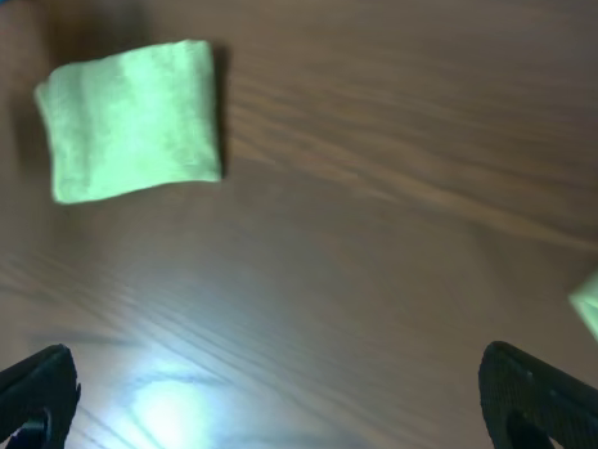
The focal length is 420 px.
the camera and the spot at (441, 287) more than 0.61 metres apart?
no
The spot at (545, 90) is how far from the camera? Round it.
~0.34 metres
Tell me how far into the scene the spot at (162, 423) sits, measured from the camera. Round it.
~0.33 metres
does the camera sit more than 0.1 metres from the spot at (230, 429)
yes
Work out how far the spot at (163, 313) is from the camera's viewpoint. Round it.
~0.35 metres
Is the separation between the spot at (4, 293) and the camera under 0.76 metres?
yes
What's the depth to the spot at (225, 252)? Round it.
~0.35 metres
